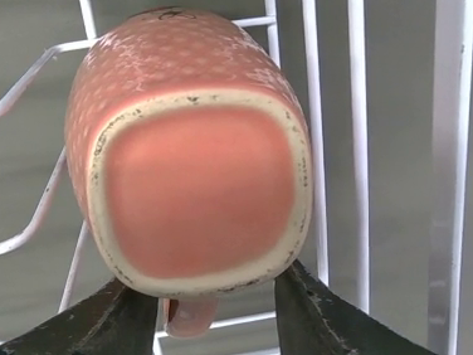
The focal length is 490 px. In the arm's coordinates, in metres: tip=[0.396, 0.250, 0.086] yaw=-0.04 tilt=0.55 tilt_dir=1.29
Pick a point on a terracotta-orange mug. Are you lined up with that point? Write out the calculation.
Terracotta-orange mug: at (186, 134)
Where the gripper would land: (193, 194)
Gap right in the picture ~ -0.012 m
Gap up in the picture ~ 0.051 m
Picture right, in the arm's axes = (cos(yaw), sin(yaw)) = (cos(-0.04), sin(-0.04)) = (0.999, -0.040)
Picture up, in the arm's axes = (-sin(yaw), cos(yaw)) = (0.040, 0.999)
Move = gap right * picture right + gap up * picture up = -0.012 * (0.999, -0.040) + 0.051 * (0.040, 0.999) = (-0.010, 0.051) m
Target = tip + move = (0.396, 0.250) + (-0.010, 0.051) = (0.386, 0.301) m
Distance to move = sqrt((-0.010)**2 + 0.051**2) = 0.052 m
Lined up (within 0.02 m)? 0.052 >= 0.02, so no
